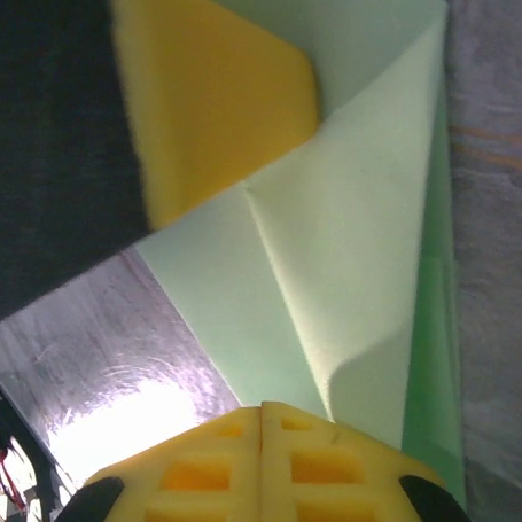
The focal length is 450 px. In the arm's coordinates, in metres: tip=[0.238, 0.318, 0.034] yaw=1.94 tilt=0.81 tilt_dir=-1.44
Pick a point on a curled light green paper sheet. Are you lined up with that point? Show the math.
Curled light green paper sheet: pixel (289, 273)
Going straight down, the gripper lands at: (312, 394)
Error right in the image ≈ -0.006 m
Error up in the image ≈ 0.029 m
Image right, in the arm's axes = (cos(yaw), sin(yaw)) = (cos(1.94), sin(1.94)) = (-0.361, 0.933)
Image up, in the arm's axes = (-sin(yaw), cos(yaw)) = (-0.933, -0.361)
Move = error right * image right + error up * image up = -0.006 * (-0.361, 0.933) + 0.029 * (-0.933, -0.361) = (-0.025, -0.016) m
New position = tip + move = (0.238, 0.318) + (-0.025, -0.016) = (0.213, 0.302) m
Distance to move = sqrt((-0.025)^2 + (-0.016)^2) = 0.030 m
Lined up (within 0.02 m)? 0.030 >= 0.02, so no
